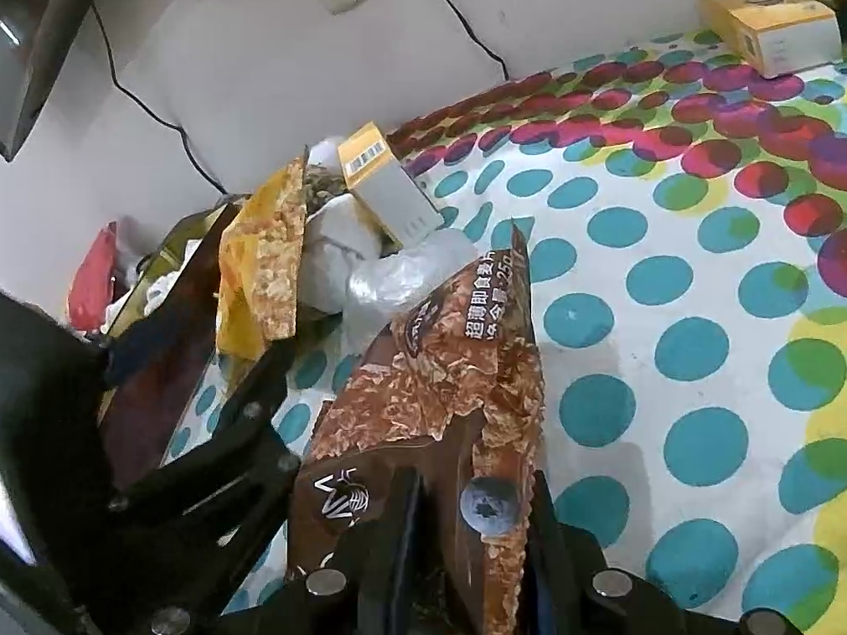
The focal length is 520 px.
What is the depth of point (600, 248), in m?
0.201
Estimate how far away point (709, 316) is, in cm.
15.6
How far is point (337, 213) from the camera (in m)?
0.273
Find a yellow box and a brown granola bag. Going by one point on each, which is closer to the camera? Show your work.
Yellow box: at (370, 168), depth ≈ 25.2 cm
Brown granola bag: at (445, 394), depth ≈ 13.6 cm
Comparison: 13.6 < 25.2
Answer: brown granola bag
